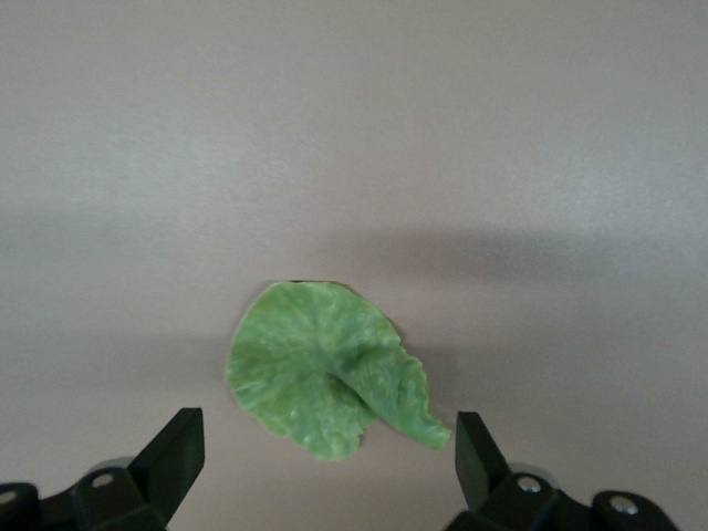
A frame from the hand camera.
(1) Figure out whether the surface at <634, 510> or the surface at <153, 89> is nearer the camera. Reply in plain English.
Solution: For the surface at <153, 89> versus the surface at <634, 510>, closer to the camera is the surface at <634, 510>.
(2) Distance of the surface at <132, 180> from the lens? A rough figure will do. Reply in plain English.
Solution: In camera coordinates, the surface at <132, 180> has a depth of 26 cm.
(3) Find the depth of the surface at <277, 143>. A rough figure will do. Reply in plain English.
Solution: The surface at <277, 143> lies at roughly 26 cm from the camera.
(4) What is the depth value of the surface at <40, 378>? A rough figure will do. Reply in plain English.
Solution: The surface at <40, 378> has a depth from the camera of 27 cm.
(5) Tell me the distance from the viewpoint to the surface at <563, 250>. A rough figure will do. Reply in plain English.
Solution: The image puts the surface at <563, 250> at a depth of 27 cm.
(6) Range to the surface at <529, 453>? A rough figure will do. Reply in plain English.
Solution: From where the picture was taken, the surface at <529, 453> is about 29 cm away.
